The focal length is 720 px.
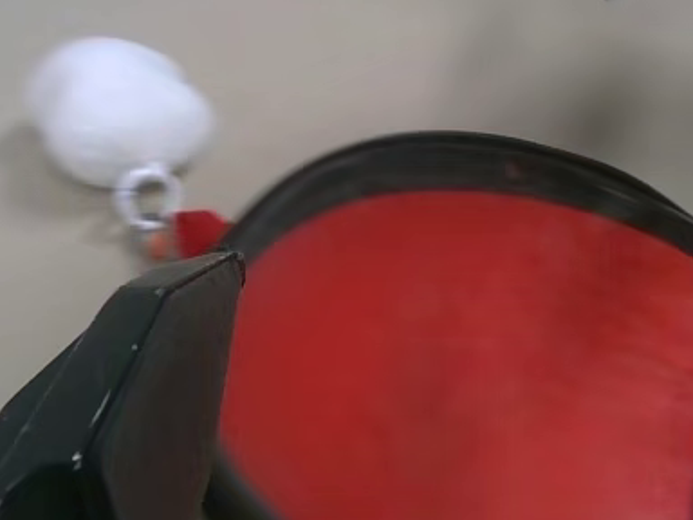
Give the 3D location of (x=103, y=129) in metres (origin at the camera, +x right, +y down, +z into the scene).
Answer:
(-0.085, -0.046, 0.258)

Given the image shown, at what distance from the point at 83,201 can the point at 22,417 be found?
22.3 centimetres

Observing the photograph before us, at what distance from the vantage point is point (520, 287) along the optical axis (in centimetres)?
23.0

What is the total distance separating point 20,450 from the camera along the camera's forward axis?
0.206 ft

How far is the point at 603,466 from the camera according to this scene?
18.5 centimetres

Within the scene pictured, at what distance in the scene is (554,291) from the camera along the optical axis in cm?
22.8

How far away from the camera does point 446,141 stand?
26.2 centimetres

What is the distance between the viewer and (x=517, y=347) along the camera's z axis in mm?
214

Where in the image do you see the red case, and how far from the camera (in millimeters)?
(475,356), 212 millimeters

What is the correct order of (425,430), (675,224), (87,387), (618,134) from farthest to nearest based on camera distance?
(618,134)
(675,224)
(425,430)
(87,387)

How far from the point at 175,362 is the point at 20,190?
9.03 inches

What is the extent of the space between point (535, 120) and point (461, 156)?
69 mm

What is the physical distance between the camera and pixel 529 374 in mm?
207

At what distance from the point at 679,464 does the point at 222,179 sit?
0.617ft

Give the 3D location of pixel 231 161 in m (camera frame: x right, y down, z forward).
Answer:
(-0.045, -0.039, 0.289)

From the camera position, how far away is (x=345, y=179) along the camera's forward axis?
0.838 ft

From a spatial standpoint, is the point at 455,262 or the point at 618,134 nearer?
the point at 455,262

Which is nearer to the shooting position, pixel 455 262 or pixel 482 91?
pixel 455 262
